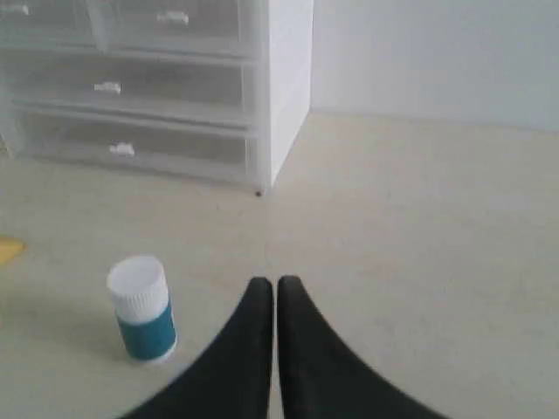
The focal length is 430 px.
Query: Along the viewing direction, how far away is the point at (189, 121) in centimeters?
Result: 47.5
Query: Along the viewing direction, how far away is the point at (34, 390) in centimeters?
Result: 29.3
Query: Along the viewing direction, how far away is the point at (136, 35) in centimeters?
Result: 44.5
